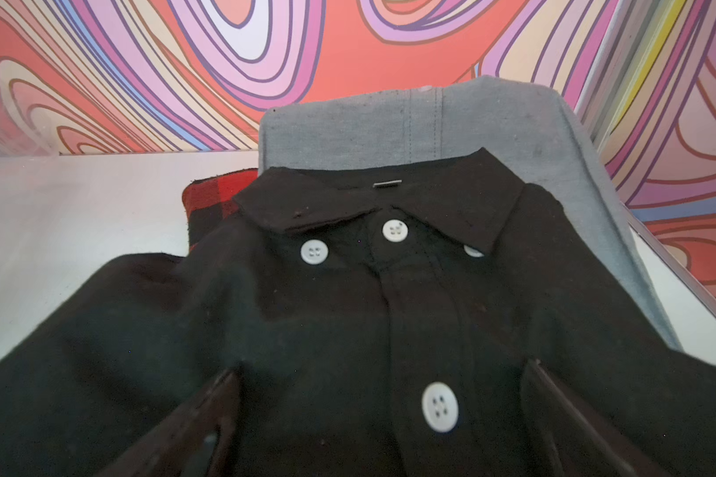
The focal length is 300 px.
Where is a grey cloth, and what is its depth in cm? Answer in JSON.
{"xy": [396, 127], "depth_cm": 22.9}
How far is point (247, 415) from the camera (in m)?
0.09
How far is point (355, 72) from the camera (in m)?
0.39
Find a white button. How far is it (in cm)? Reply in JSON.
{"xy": [440, 404], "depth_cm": 9.2}
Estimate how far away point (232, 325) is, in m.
0.10
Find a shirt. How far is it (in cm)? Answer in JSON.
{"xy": [363, 294], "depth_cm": 12.0}
